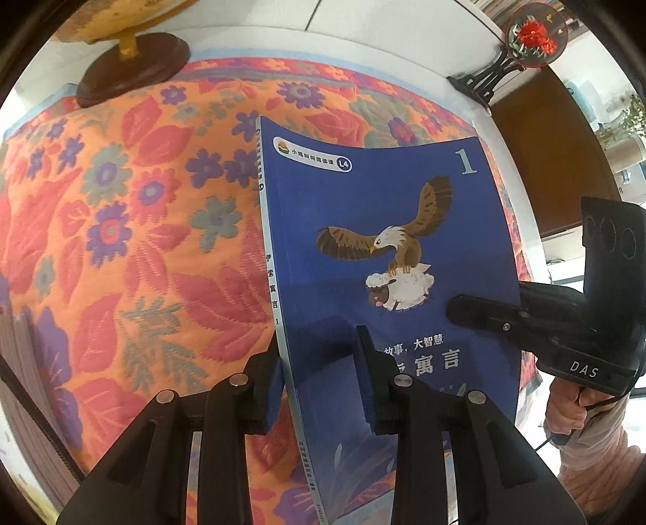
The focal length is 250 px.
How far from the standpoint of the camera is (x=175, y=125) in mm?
145

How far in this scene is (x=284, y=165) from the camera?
0.388 feet

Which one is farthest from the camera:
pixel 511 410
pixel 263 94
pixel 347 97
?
pixel 347 97

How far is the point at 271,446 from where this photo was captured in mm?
132

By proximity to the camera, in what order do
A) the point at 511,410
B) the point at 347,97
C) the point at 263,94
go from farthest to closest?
the point at 347,97 > the point at 263,94 > the point at 511,410

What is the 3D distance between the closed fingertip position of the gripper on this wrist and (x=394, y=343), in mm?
47

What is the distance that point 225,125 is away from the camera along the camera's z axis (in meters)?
0.16

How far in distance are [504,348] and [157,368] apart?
8.66 inches

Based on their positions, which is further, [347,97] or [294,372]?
[347,97]

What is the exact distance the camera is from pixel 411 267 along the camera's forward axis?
0.14 metres

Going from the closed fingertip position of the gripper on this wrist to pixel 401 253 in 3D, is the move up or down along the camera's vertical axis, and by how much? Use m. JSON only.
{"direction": "up", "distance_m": 0.044}

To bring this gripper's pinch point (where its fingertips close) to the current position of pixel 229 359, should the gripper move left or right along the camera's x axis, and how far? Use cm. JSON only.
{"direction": "left", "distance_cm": 5.5}

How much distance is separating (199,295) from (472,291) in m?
0.17

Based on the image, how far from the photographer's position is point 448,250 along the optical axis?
141mm

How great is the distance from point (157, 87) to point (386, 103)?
251 millimetres

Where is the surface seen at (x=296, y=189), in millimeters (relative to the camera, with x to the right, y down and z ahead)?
(-12, -40, 121)

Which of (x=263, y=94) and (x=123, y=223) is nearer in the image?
(x=123, y=223)

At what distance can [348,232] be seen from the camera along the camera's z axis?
0.14m

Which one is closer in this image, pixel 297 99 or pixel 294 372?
pixel 294 372

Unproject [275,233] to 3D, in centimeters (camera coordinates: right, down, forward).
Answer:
(-2.0, -1.6, 10.9)

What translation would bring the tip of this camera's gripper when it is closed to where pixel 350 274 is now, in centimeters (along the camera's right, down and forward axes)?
(1.7, -3.2, 0.5)

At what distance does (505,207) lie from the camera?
11.63 inches

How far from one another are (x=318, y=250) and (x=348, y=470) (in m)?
0.13

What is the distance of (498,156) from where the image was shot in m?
0.35

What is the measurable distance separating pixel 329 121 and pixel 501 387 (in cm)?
25.6

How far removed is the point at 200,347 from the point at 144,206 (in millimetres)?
99

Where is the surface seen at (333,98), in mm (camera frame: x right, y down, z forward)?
(14, -174, 211)
